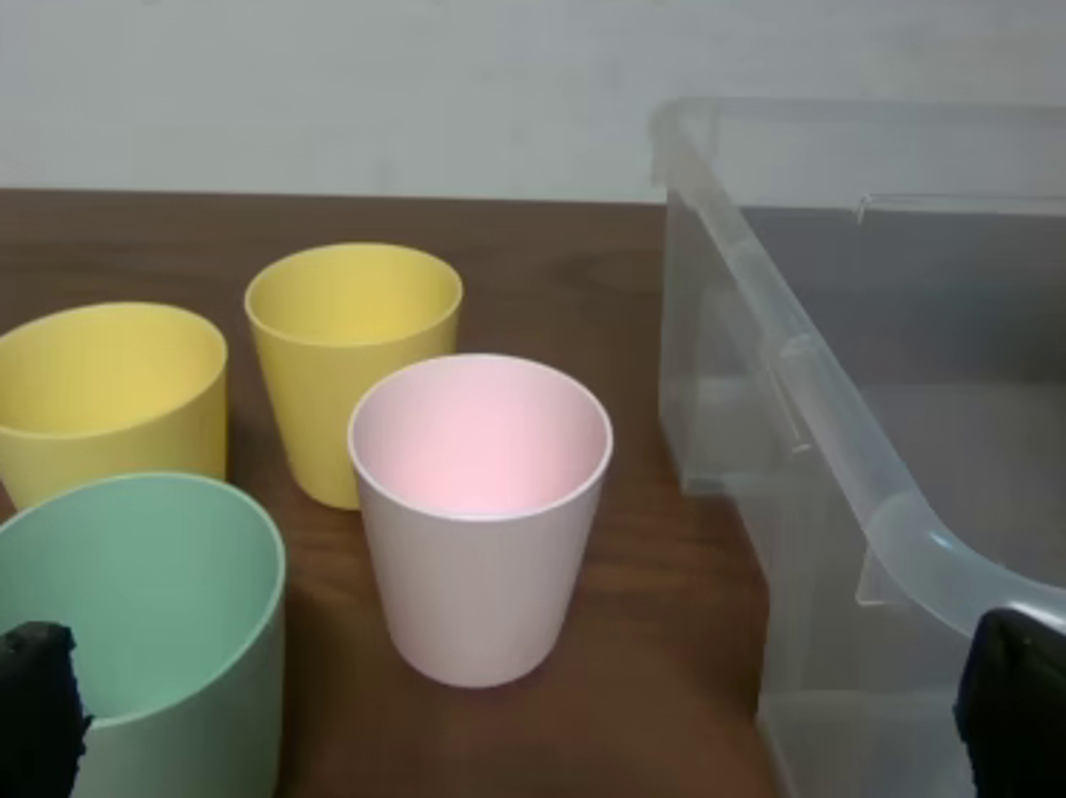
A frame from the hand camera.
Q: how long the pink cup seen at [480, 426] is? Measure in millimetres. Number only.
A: 100
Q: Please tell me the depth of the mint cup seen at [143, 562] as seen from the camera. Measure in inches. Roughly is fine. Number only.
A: 10
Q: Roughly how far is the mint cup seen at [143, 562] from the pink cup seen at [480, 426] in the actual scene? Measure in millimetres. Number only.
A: 109
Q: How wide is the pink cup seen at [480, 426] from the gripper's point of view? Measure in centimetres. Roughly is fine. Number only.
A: 7
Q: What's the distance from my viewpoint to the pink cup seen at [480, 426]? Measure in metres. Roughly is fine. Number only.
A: 0.30
